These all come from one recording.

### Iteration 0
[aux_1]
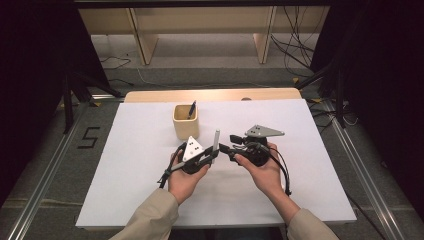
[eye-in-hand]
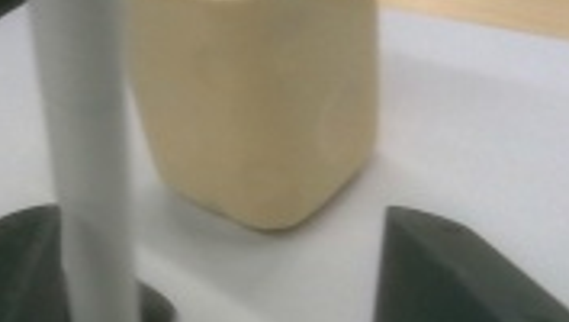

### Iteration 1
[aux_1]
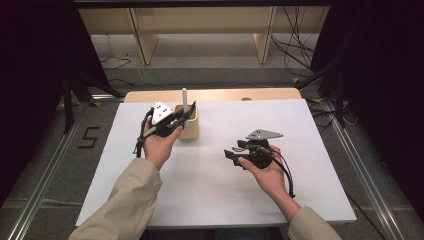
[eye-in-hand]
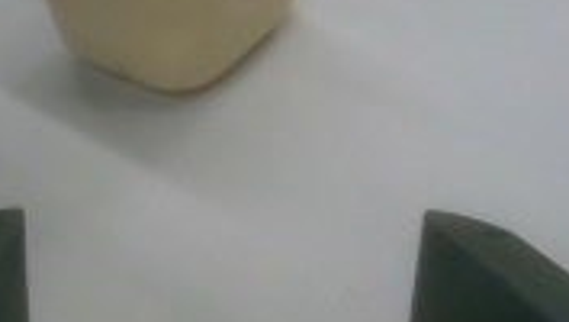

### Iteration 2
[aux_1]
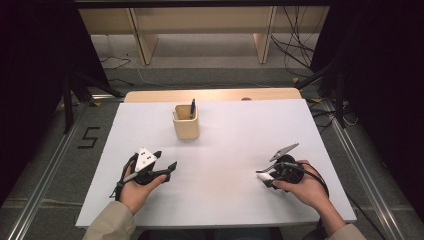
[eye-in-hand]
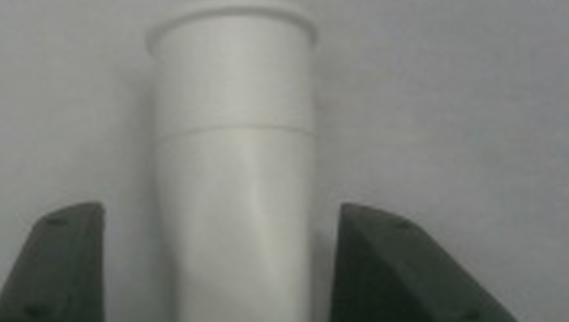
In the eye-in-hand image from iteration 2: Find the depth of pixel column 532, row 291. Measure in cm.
12.0
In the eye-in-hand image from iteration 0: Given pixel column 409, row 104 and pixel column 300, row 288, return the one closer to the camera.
pixel column 300, row 288
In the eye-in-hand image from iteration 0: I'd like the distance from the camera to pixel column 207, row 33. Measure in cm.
24.1
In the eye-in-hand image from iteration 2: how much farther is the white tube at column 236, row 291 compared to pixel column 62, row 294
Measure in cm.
2.3
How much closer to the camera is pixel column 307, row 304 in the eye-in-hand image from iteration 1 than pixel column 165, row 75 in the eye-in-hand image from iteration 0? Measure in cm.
5.9
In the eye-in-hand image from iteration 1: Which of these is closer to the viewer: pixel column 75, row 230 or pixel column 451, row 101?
pixel column 75, row 230
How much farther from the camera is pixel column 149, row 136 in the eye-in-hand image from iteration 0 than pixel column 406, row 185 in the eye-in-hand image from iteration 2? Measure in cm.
17.7
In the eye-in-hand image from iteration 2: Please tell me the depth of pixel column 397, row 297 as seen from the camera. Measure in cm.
7.9
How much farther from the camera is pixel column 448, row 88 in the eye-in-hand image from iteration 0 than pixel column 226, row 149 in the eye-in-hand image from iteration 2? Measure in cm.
27.7
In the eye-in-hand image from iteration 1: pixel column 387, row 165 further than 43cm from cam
no
